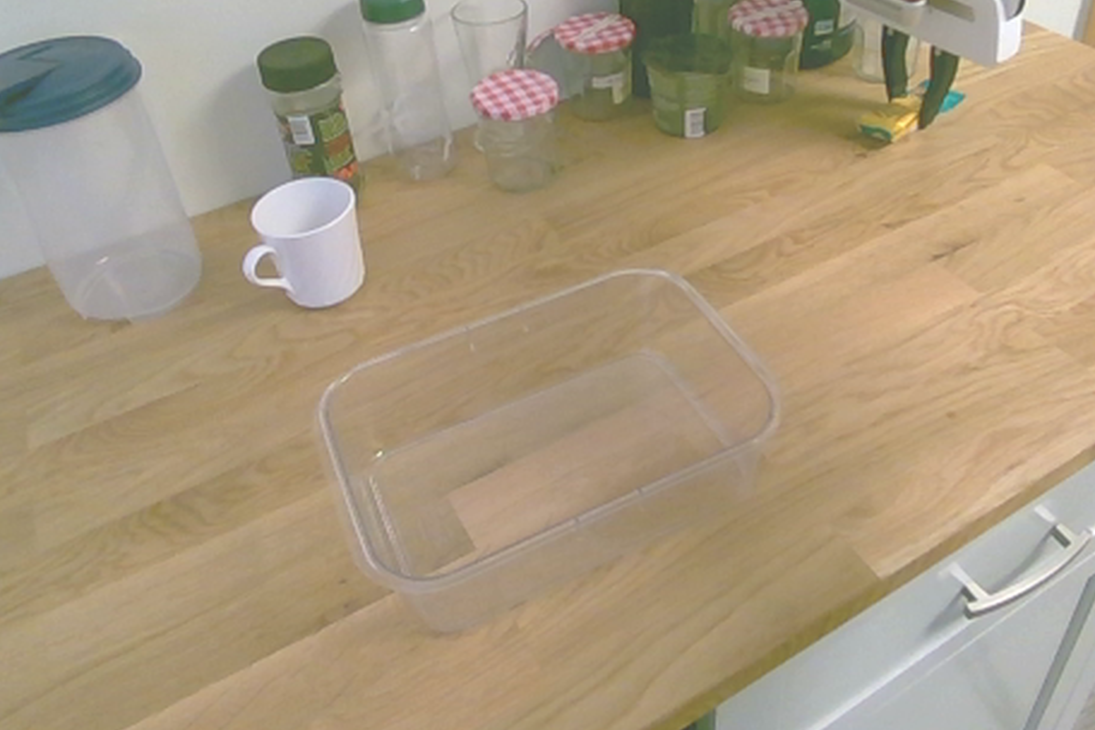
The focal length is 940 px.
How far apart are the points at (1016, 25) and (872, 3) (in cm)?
15.0
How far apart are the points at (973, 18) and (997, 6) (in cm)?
3.1
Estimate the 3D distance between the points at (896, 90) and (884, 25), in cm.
7.2
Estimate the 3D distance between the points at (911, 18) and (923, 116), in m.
0.108
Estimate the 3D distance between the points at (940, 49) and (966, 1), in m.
0.065
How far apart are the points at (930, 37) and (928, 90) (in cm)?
6.2
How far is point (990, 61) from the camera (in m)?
0.846
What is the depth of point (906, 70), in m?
0.971
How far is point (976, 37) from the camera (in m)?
0.847
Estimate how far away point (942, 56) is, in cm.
90.0
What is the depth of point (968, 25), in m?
0.848
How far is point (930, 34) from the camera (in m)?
0.891
